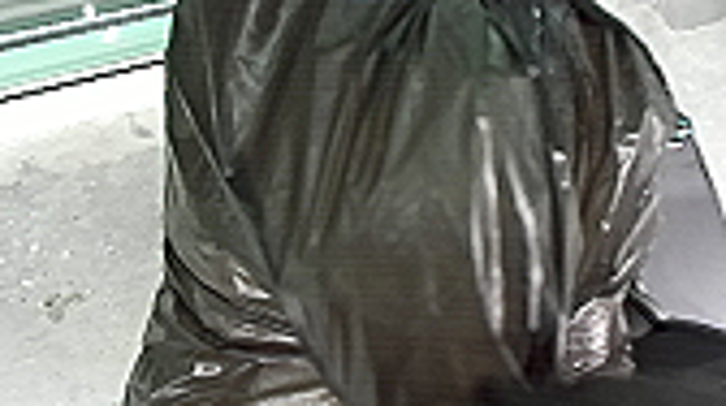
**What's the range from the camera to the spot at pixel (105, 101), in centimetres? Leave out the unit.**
71.6

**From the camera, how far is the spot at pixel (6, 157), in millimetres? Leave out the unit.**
674

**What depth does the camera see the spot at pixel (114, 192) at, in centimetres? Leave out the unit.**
69.4

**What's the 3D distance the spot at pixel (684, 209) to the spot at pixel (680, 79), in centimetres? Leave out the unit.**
68.2

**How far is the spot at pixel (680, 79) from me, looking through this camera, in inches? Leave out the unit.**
40.6

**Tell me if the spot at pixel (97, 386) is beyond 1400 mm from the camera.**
no

